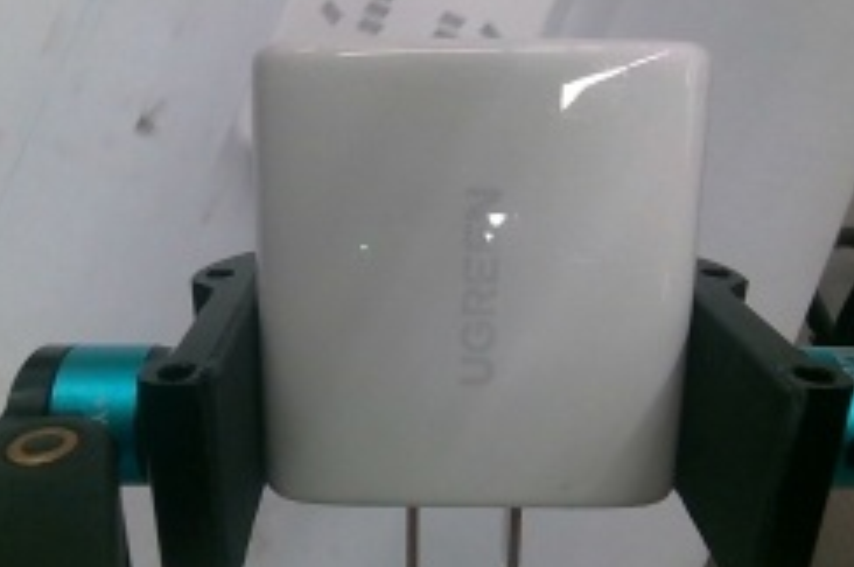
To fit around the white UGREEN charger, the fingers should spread two inches.
